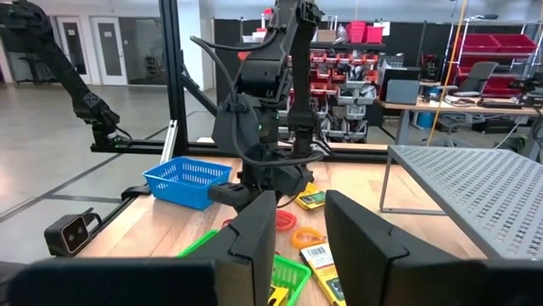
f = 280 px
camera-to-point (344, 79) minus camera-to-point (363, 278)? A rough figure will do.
2.2 meters
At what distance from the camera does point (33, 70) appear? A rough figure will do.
5.1 meters
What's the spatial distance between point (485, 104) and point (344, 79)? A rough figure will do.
1.2 meters
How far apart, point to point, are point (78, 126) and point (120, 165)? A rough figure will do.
1.9 meters
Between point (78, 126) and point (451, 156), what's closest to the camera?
point (451, 156)
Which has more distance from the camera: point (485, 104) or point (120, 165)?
point (120, 165)
